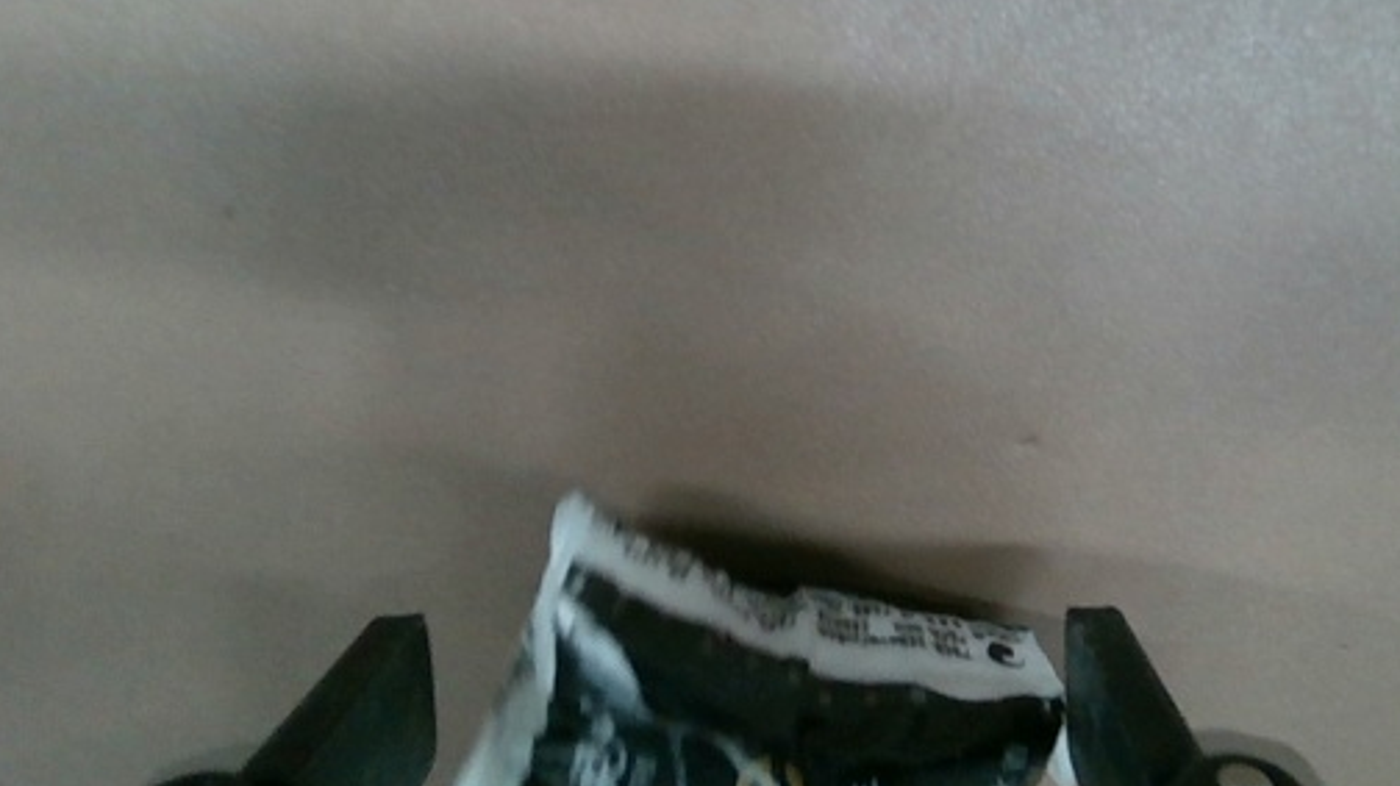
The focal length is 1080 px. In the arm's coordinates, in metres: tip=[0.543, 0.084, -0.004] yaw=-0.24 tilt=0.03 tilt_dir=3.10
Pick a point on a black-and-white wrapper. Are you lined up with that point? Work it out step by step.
Black-and-white wrapper: at (762, 740)
Spot straight below the gripper: (750, 631)
Error right in the picture: about 0.005 m
Error up in the picture: about 0.002 m
Picture right, in the arm's axes = (cos(yaw), sin(yaw)) = (cos(-0.24), sin(-0.24)) = (0.971, -0.238)
Picture up, in the arm's axes = (-sin(yaw), cos(yaw)) = (0.238, 0.971)
Move = error right * picture right + error up * picture up = 0.005 * (0.971, -0.238) + 0.002 * (0.238, 0.971) = (0.005, 0.001) m
Target = tip + move = (0.543, 0.084) + (0.005, 0.001) = (0.548, 0.085) m
Distance to move = sqrt(0.005^2 + 0.001^2) = 0.005 m
Lined up (within 0.02 m)? 0.005 < 0.02, so yes
